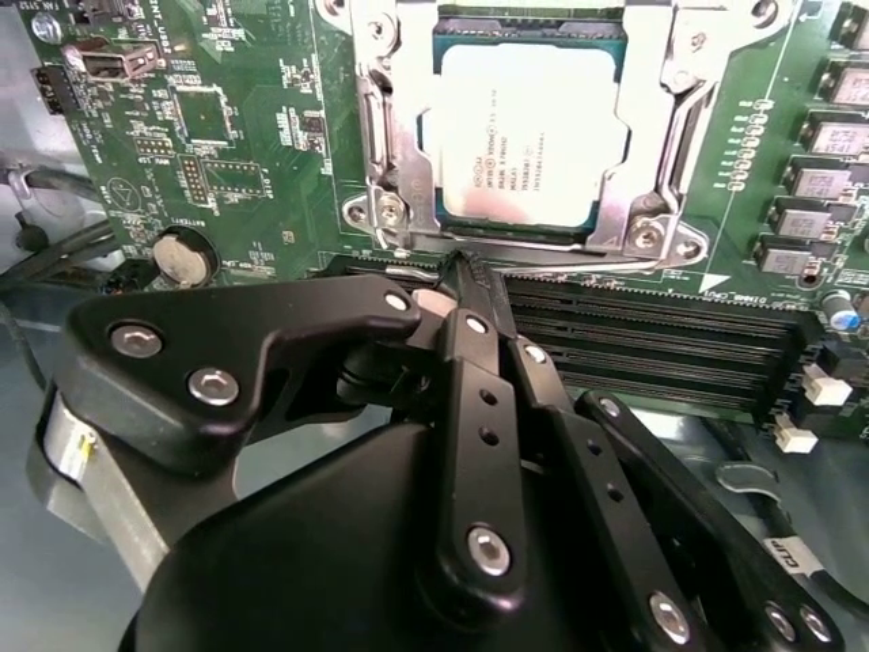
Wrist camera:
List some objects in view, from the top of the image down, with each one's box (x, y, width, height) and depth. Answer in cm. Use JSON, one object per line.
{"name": "metal CPU socket bracket", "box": [315, 0, 478, 273], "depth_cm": 11.5}
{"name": "green motherboard", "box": [18, 0, 851, 349], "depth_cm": 15.7}
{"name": "metal USB port", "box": [62, 38, 97, 44], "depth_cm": 13.9}
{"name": "black cable", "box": [0, 168, 100, 34], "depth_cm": 20.5}
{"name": "black cable", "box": [0, 221, 113, 70], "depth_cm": 22.0}
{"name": "black cable", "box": [27, 236, 91, 47], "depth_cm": 21.4}
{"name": "black cable", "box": [702, 418, 167, 203], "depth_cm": 15.4}

